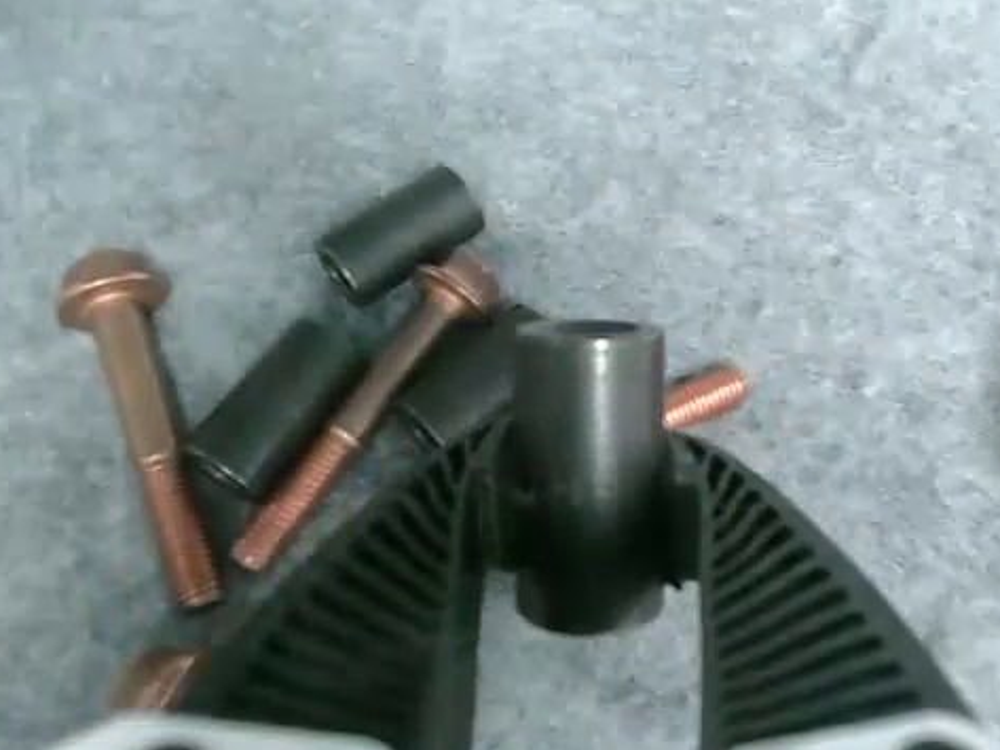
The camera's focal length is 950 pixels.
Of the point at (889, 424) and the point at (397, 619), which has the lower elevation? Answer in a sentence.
It's the point at (889, 424).
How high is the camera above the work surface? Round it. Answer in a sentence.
The camera is at 19 cm.
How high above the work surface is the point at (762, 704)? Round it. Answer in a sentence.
It's 10 cm up.
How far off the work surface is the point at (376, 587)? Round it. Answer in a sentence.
Its height is 9 cm.
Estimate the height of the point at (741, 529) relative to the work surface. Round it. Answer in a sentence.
It's 9 cm up.
